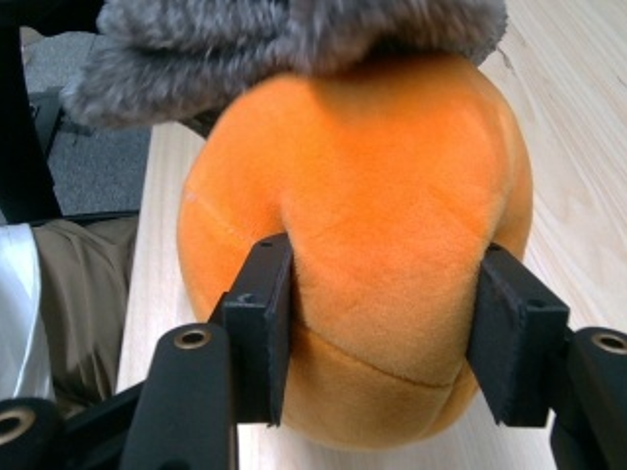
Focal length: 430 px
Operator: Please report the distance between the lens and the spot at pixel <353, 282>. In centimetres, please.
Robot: approx. 8.7 cm
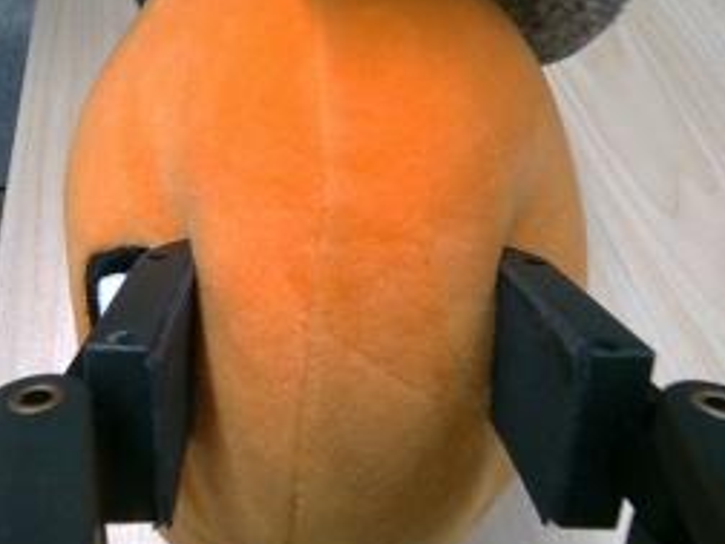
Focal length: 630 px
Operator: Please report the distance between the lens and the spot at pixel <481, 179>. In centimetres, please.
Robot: approx. 9.0 cm
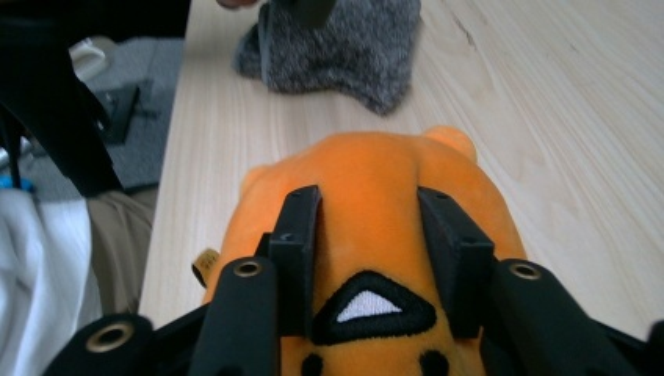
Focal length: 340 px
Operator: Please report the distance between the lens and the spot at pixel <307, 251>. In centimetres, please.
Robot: approx. 7.0 cm
